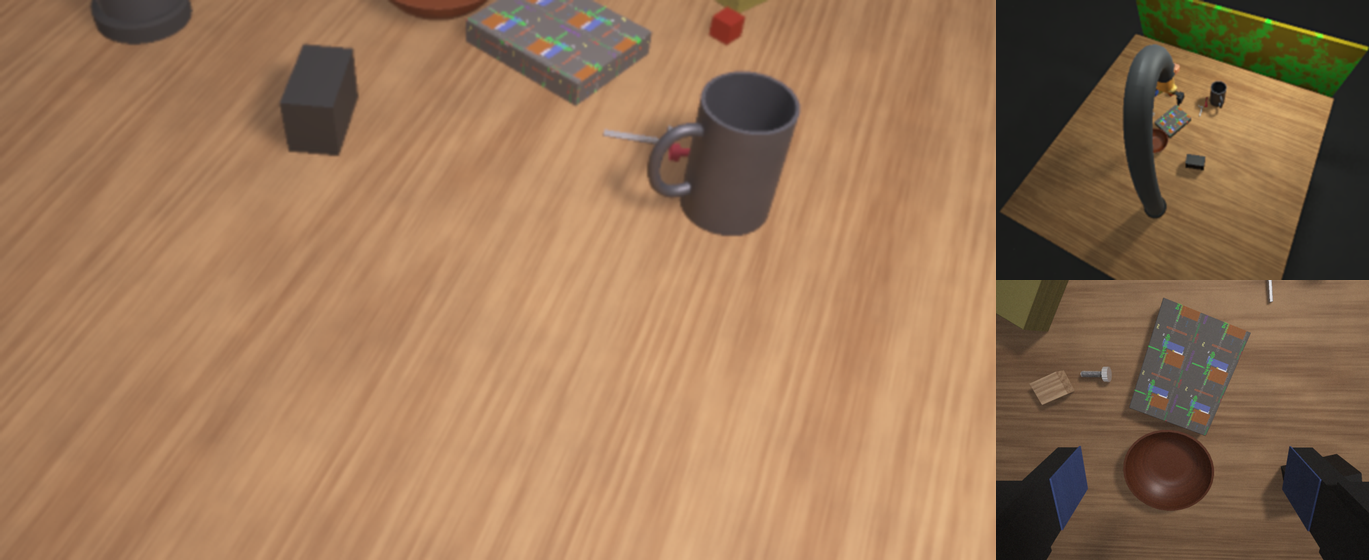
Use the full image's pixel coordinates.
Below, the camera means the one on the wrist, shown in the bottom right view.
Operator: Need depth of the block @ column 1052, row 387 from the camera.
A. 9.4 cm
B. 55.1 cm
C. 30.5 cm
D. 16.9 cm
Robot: C
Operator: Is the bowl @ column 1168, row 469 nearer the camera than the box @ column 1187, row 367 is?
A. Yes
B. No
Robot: B
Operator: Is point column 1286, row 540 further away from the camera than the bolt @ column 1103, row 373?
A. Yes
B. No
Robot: A
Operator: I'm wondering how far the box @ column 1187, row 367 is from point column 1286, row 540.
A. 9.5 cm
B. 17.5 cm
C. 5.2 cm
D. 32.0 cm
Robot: D
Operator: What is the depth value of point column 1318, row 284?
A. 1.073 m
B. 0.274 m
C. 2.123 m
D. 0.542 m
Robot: B
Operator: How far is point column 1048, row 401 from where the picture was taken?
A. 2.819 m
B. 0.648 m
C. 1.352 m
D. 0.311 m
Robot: D
